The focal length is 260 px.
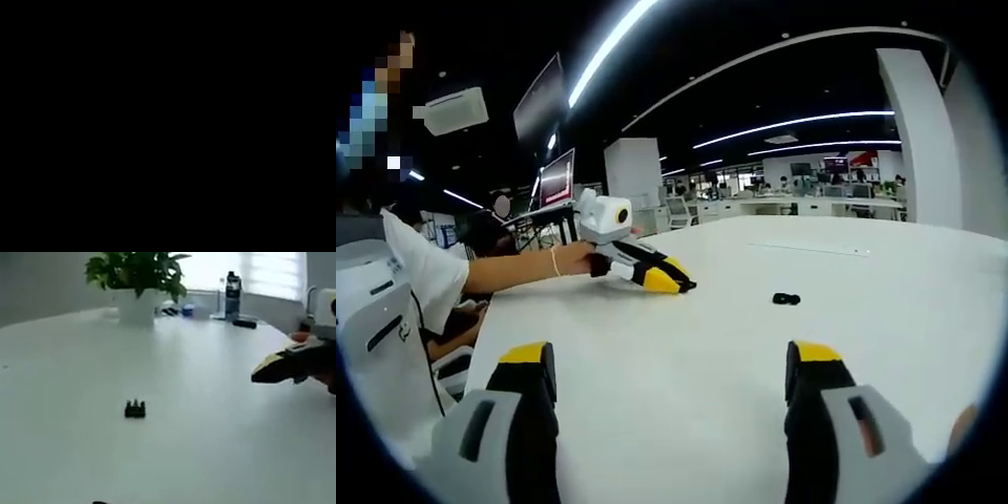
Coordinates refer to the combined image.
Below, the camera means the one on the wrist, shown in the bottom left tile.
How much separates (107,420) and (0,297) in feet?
9.583

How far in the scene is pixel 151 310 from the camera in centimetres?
88.4

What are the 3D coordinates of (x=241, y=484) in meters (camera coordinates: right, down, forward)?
(0.053, 0.069, 0.159)

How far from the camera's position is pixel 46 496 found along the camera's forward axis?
0.130 metres

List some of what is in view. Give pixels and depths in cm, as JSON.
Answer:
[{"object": "dark bottle", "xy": [230, 294], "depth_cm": 119.2}, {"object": "potted plant", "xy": [138, 274], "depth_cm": 81.9}]

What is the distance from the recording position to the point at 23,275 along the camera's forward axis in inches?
88.02

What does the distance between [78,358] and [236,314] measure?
38.40 inches

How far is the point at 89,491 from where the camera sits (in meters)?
0.141

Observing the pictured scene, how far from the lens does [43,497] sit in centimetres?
12.9

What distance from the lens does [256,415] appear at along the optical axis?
26.0 cm

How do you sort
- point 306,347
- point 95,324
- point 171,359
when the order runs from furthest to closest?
point 95,324 > point 171,359 > point 306,347

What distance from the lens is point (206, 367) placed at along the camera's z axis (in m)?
0.418

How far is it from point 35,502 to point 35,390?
190 mm

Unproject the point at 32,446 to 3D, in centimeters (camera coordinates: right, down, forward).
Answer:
(-10.4, 5.3, 17.6)

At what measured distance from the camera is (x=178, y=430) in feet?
0.728

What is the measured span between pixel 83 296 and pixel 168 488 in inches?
93.98

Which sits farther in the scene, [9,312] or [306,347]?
[9,312]

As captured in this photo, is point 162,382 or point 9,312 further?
point 9,312
